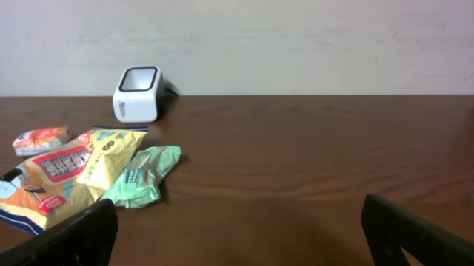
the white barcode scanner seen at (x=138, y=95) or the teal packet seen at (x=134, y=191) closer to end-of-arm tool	teal packet
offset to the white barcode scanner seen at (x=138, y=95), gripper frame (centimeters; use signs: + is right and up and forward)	[-20, -6, 39]
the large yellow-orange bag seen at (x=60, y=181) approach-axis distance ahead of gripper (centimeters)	18
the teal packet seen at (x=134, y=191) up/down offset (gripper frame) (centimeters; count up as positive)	-12
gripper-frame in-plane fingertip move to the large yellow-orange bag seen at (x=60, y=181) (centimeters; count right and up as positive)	[-23, -12]
